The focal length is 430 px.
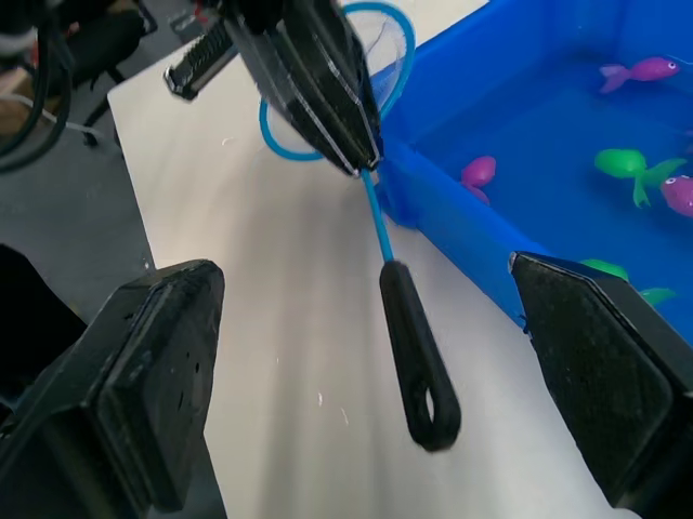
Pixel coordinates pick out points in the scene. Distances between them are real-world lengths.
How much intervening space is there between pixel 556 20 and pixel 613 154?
123 millimetres

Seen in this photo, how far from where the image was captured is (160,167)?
0.453 meters

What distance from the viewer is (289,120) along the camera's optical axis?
0.449ft

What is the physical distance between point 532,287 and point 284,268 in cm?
23.2

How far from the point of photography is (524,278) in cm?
9.6

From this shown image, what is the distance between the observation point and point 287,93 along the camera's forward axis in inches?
5.19

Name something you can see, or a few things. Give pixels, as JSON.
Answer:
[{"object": "small blue-rimmed mesh net", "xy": [414, 351]}]

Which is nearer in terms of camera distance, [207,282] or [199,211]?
[207,282]

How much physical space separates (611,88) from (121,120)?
0.551 metres

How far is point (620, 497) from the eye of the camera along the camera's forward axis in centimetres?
6.4

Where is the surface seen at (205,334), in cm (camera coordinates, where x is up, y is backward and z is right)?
(-1.5, -8.3, -2.8)

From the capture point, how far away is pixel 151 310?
6.6 centimetres

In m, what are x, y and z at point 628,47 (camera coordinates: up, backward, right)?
(0.138, -0.277, 0.186)

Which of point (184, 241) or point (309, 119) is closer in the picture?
point (309, 119)

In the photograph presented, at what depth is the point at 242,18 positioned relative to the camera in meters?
0.133

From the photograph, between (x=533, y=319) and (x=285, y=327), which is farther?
(x=285, y=327)

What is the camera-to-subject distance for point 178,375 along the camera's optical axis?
67 mm

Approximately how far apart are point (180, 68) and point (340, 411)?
18.5 centimetres
